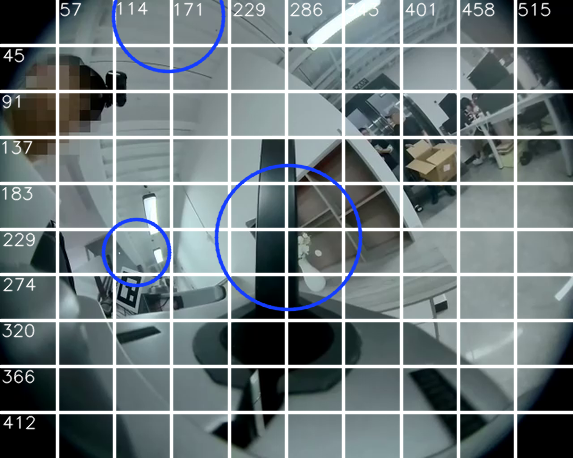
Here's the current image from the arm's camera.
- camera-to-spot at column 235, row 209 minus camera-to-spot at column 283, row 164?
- Roughly 1.17 m.
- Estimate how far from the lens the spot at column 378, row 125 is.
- Roughly 2.26 m.
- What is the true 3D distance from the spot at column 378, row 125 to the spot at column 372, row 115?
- Roughly 0.26 m.
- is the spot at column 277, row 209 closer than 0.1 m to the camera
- Yes.
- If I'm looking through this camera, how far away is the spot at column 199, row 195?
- Roughly 1.57 m.
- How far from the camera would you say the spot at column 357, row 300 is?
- Roughly 0.44 m.
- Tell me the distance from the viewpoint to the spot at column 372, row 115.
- Roughly 2.22 m.
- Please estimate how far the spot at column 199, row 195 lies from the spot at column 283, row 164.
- Roughly 1.90 m.
